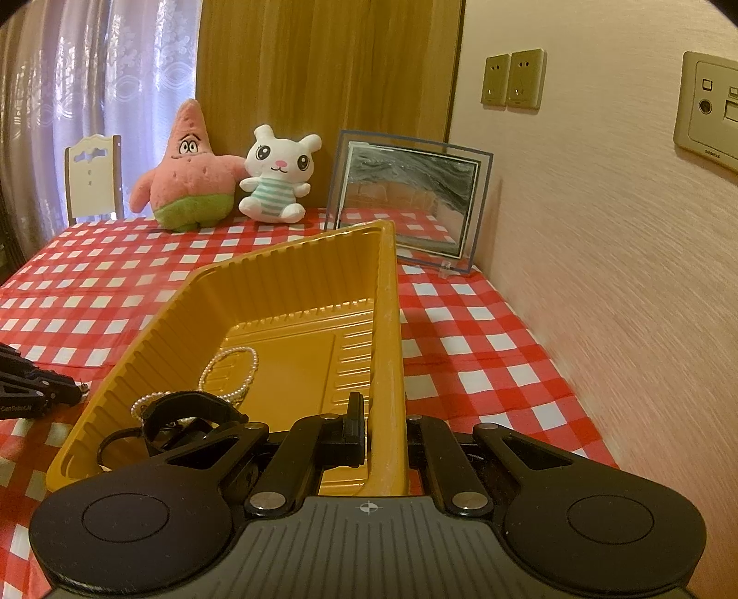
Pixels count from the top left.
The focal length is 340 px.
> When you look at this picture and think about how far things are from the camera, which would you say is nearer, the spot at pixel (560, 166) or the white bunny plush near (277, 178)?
The spot at pixel (560, 166)
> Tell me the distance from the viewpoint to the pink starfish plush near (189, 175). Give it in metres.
0.477 m
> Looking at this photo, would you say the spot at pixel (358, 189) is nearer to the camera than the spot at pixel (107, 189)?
Yes
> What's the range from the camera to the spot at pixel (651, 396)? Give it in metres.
0.194 m
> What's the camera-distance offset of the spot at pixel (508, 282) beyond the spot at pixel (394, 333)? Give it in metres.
0.285 m
